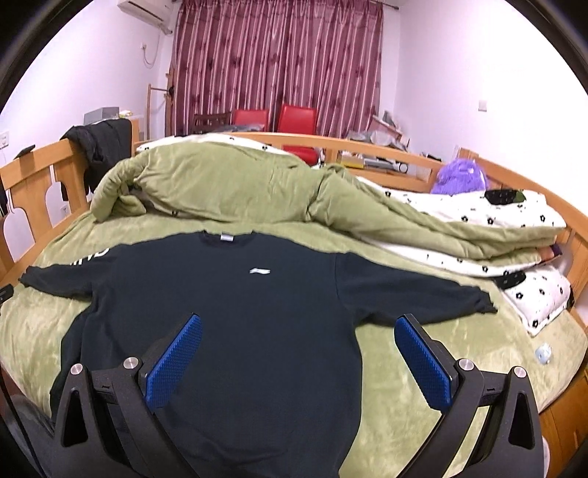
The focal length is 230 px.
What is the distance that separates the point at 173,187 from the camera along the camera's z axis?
0.694 m

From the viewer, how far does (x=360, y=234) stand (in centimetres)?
69.4

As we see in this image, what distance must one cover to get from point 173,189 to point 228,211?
226mm

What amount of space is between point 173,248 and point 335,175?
579 mm

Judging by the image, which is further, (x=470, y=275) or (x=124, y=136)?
(x=124, y=136)

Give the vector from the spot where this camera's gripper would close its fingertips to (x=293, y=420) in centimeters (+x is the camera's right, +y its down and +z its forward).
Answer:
(-0.9, 19.2, 11.5)

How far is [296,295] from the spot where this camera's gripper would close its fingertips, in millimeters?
335

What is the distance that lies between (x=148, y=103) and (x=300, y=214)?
2.122 m

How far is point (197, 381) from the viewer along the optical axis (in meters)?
0.274

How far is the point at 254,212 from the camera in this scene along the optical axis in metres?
0.740

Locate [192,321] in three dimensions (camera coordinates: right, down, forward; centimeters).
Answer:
(-5.3, 3.5, 10.0)

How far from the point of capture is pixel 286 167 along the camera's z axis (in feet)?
2.788

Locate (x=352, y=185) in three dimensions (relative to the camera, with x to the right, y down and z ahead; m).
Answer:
(0.197, -0.238, 0.785)

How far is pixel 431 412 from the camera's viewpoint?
0.805 feet

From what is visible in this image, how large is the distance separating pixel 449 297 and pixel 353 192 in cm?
44.6

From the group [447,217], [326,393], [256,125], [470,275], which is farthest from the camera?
[256,125]

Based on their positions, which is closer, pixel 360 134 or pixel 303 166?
pixel 303 166

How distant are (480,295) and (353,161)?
1.496 m

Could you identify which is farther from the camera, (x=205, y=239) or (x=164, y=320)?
(x=205, y=239)

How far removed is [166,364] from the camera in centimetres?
7.0

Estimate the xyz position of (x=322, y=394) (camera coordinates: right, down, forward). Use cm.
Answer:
(3.4, 20.8, 28.0)

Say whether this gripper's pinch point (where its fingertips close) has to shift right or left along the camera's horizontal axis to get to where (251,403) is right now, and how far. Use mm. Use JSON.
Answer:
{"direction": "left", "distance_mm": 68}

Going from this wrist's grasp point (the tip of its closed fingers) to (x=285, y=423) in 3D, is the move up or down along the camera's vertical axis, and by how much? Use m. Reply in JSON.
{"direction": "down", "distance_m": 0.195}

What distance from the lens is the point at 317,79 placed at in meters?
1.878

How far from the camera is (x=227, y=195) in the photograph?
0.736 meters

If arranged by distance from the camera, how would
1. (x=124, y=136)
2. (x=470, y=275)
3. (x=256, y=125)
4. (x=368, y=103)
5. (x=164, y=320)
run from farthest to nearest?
(x=368, y=103) > (x=256, y=125) > (x=124, y=136) > (x=470, y=275) > (x=164, y=320)

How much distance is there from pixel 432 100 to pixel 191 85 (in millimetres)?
2416
